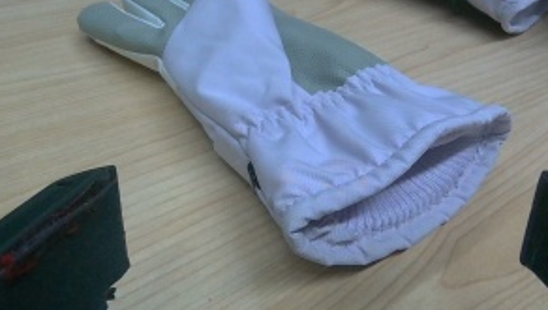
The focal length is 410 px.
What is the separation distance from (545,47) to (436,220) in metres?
0.215

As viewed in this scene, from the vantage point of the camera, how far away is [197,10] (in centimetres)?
20.4

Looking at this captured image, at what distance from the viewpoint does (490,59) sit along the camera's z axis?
0.276 meters

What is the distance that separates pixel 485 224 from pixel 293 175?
8.8 centimetres

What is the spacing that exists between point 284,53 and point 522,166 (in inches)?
4.99

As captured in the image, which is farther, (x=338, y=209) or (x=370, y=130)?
(x=370, y=130)

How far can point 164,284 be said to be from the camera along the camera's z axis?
0.137m

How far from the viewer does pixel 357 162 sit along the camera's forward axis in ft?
0.472

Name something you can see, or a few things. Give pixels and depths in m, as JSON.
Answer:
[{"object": "grey-palmed glove", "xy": [301, 104], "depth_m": 0.167}]

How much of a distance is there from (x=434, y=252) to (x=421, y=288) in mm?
18

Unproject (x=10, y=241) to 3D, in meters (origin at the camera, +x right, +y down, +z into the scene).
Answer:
(-0.038, 0.012, 0.058)

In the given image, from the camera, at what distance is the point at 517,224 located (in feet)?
0.539

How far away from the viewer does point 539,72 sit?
265mm

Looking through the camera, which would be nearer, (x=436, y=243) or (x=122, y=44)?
(x=436, y=243)

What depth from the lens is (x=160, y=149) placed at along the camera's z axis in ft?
0.627

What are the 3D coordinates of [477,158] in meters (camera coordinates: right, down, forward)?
(0.089, 0.002, 0.175)

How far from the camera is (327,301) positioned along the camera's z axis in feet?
0.443

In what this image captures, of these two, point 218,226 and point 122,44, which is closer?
point 218,226
